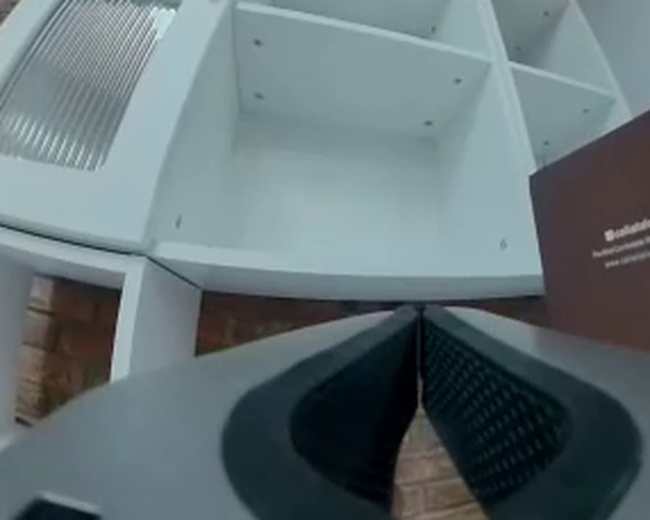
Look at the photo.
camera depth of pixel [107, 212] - 0.29 meters
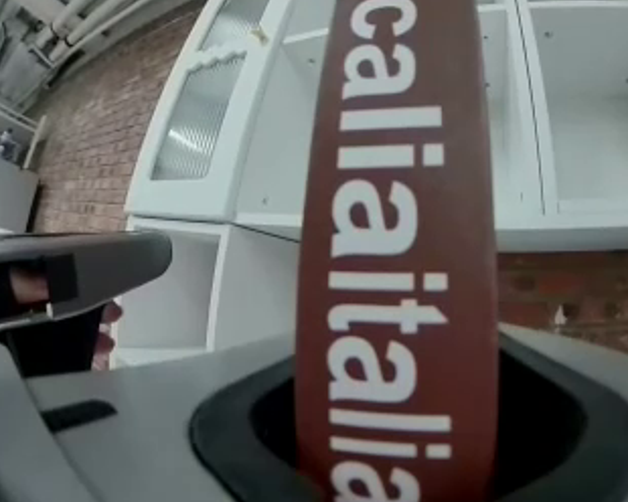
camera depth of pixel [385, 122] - 0.07 meters
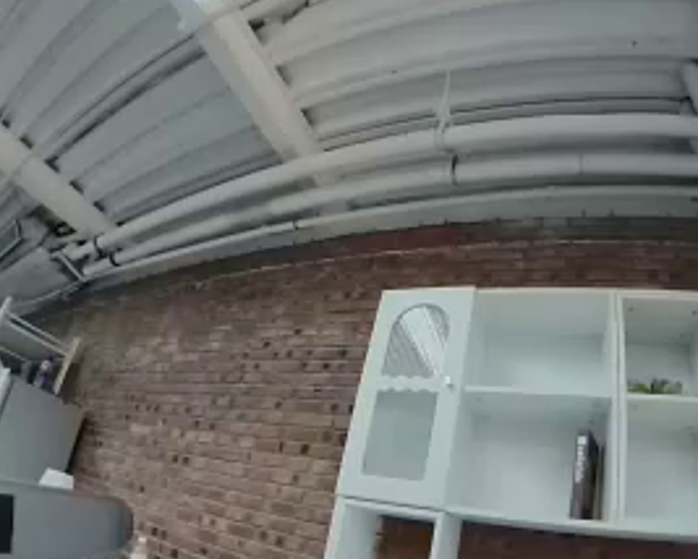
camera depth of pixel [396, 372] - 1.08 meters
